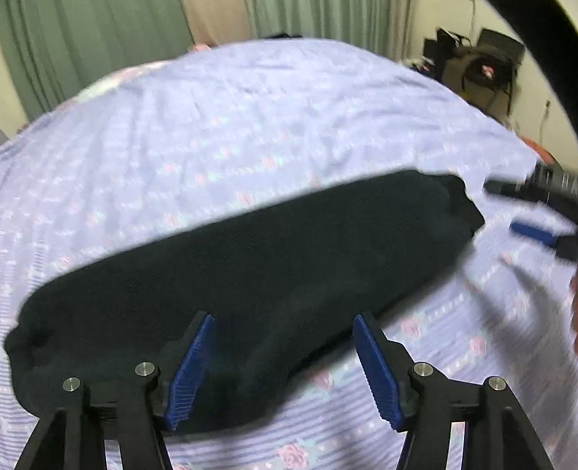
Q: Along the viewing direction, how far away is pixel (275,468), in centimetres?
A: 13.6 cm.
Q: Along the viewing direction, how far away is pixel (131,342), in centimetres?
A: 16.7 cm.
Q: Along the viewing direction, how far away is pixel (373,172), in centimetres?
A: 32.8 cm.
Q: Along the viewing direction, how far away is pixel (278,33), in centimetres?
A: 157.1 cm.
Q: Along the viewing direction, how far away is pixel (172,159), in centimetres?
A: 36.1 cm.
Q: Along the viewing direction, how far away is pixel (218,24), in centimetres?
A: 141.0 cm.
